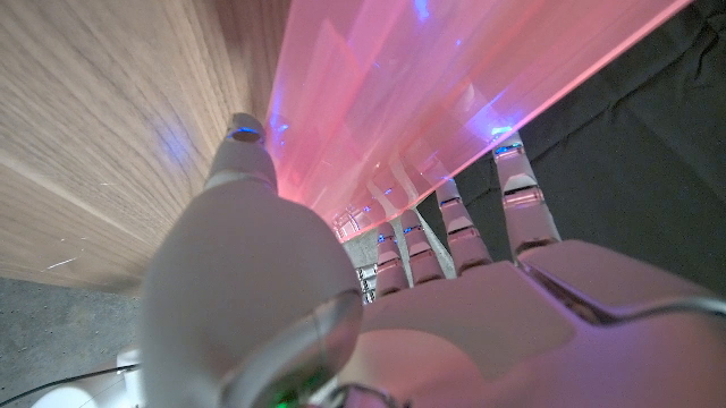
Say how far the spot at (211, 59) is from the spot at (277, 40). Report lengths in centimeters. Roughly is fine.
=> 4 centimeters.
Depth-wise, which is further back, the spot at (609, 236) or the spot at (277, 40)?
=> The spot at (609, 236).
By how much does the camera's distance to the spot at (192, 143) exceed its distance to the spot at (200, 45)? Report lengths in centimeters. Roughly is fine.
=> 6 centimeters.
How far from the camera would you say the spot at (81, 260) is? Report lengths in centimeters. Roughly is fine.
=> 28 centimeters.
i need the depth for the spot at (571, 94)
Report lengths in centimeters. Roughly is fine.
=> 47 centimeters.
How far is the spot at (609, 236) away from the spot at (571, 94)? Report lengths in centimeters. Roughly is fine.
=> 28 centimeters.
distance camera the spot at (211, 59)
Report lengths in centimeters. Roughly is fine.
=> 15 centimeters.
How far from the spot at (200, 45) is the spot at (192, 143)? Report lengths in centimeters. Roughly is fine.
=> 8 centimeters.
